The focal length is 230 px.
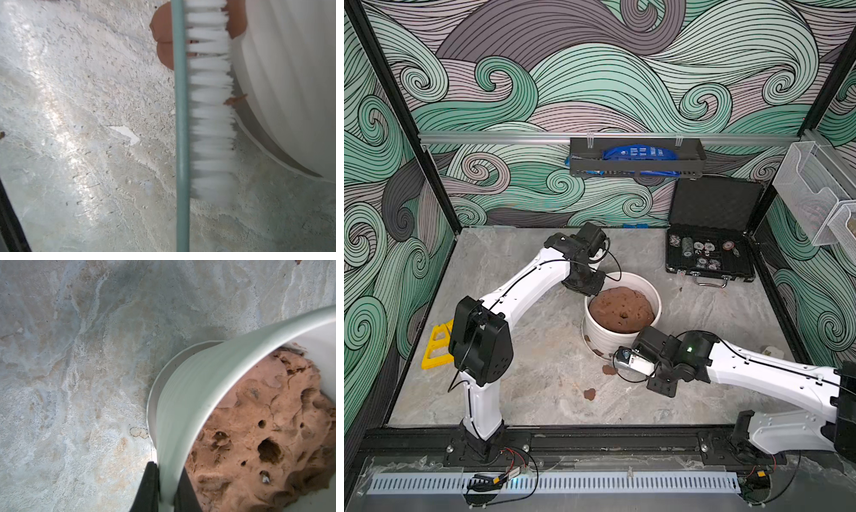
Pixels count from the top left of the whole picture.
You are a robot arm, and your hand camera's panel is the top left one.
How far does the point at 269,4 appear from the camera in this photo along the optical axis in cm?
9.9

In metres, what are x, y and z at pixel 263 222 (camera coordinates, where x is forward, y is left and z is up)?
(0.189, -0.079, -0.074)

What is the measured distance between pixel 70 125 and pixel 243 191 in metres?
0.14

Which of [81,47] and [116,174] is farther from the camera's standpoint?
[116,174]

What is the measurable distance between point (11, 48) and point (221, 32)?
11.8 centimetres

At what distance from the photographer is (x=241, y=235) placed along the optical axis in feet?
0.62

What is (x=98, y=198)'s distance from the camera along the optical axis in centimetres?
16.2

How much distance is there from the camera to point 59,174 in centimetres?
15.4

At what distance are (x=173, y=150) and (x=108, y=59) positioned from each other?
0.234 feet

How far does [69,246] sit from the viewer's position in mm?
170

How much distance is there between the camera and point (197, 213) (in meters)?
0.18

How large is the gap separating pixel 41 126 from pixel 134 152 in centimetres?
5.9

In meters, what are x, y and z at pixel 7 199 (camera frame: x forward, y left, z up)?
(0.158, 0.107, -0.046)

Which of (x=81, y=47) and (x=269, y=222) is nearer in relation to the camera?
(x=81, y=47)

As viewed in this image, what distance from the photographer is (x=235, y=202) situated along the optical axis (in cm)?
18.2

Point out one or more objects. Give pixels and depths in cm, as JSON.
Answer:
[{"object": "teal scrub brush", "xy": [180, 125], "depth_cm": 8.2}]

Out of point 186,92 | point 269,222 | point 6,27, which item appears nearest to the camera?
point 186,92

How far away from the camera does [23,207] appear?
0.519 feet
